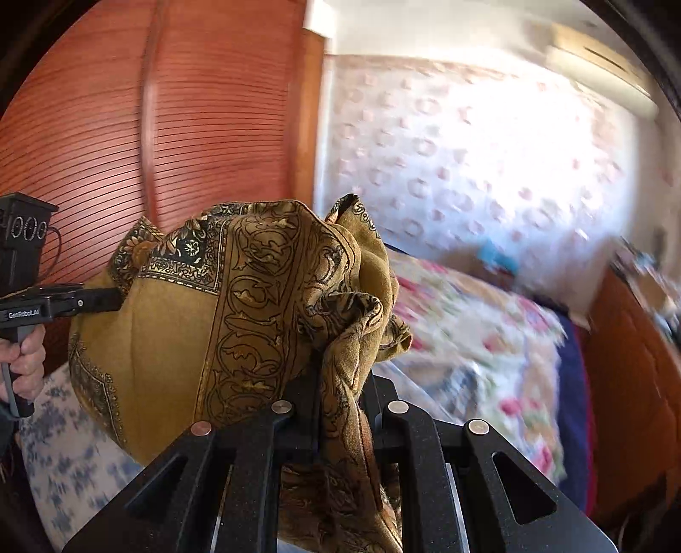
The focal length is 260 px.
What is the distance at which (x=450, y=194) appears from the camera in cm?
165.2

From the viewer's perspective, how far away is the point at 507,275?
5.191ft

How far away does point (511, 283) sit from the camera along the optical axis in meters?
1.605

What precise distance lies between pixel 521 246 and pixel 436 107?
3.673 ft

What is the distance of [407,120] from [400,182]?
1.563ft

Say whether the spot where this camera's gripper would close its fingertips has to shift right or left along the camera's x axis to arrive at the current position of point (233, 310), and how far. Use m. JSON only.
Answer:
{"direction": "left", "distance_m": 0.055}

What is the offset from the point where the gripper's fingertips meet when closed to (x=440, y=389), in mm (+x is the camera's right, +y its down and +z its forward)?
(226, 180, 404)

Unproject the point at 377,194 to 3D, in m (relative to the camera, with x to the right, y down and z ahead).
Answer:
(0.305, -0.743, 1.929)

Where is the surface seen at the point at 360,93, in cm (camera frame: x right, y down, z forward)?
(17.6, -151.7, 162.7)

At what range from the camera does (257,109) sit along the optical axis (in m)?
0.937

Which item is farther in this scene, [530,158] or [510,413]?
[530,158]

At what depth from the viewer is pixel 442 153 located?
155.2cm

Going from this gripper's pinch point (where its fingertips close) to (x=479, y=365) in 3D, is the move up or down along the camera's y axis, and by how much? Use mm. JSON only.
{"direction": "down", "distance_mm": 203}

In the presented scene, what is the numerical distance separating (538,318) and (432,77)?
1666 mm

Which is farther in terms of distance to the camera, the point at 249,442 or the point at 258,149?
the point at 258,149

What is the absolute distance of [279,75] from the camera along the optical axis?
920 millimetres

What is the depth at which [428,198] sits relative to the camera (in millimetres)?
1747

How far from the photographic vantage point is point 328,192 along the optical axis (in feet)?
7.058

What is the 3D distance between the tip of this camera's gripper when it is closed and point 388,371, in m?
0.487

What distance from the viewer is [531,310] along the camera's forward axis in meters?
1.058

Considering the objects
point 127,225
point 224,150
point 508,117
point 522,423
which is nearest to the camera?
point 522,423

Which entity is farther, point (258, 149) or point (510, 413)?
point (258, 149)

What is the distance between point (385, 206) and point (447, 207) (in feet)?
1.566

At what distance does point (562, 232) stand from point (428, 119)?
1.200 m

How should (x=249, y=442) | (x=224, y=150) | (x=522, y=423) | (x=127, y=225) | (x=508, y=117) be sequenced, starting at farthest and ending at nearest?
(x=508, y=117)
(x=224, y=150)
(x=127, y=225)
(x=522, y=423)
(x=249, y=442)

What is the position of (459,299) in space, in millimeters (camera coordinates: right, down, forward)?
(535, 35, 1093)

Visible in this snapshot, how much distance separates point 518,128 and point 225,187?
5.767 feet
